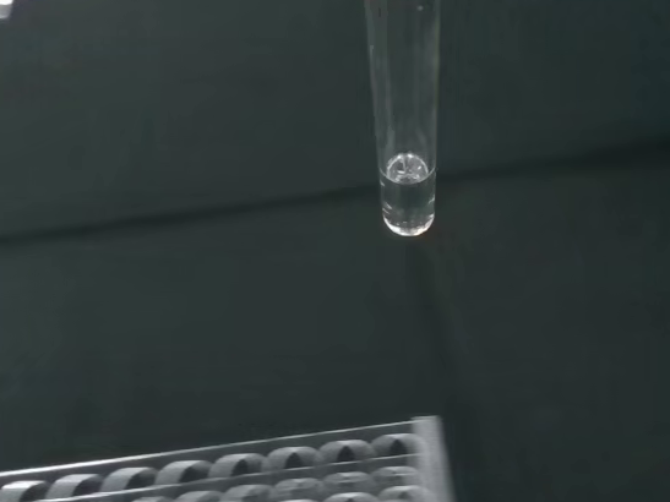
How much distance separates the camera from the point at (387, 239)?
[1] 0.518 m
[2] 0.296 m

1

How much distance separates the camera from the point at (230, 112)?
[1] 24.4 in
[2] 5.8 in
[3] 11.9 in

1

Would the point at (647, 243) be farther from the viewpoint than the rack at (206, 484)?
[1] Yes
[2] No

1

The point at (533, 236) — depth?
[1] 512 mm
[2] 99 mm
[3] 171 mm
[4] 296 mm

1

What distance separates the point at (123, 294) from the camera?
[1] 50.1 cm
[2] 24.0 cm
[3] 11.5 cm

1

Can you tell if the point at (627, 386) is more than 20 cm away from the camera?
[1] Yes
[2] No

1

